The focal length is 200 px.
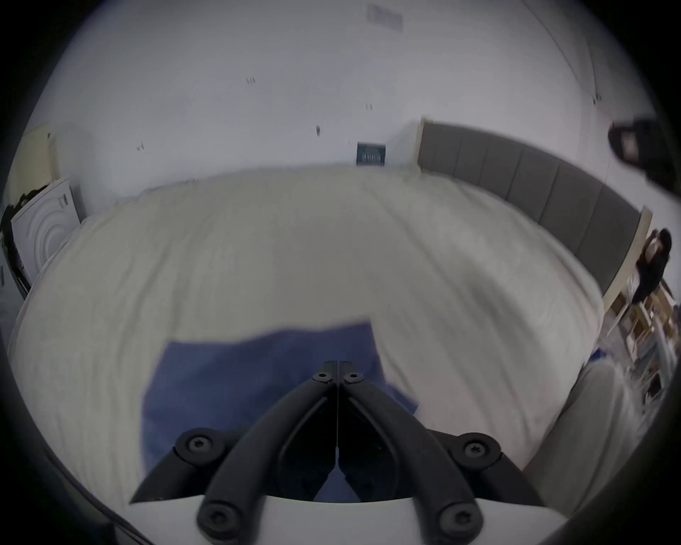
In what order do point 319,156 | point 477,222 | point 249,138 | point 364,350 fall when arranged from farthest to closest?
point 319,156 → point 249,138 → point 477,222 → point 364,350

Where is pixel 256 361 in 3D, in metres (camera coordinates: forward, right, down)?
(0.169, -0.079, 0.083)

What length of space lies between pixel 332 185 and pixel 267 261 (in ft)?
1.288

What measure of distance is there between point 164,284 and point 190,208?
32.1cm

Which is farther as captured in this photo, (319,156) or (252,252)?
(319,156)

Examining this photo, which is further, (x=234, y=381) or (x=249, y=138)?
(x=249, y=138)

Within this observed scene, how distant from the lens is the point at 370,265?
0.290 meters

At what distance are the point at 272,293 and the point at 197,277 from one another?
0.397ft

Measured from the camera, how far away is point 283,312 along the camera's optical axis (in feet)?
0.709

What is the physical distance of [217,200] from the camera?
0.468 metres

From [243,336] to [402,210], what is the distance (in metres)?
0.426

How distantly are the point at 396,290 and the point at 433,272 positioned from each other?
0.083m

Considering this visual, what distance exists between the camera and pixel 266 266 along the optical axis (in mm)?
270

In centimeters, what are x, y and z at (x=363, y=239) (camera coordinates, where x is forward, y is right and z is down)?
(34.1, 3.9, -5.8)

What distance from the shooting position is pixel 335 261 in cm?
29.2

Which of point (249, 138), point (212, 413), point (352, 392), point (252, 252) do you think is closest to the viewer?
point (352, 392)

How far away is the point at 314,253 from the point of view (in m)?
0.301

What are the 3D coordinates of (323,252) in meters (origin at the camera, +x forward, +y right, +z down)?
(0.307, -0.027, -0.033)

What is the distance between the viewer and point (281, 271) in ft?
0.872

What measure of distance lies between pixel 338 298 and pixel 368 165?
1014mm

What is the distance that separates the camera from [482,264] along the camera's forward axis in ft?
1.046

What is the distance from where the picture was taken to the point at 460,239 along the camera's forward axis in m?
0.375

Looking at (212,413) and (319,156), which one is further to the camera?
(319,156)
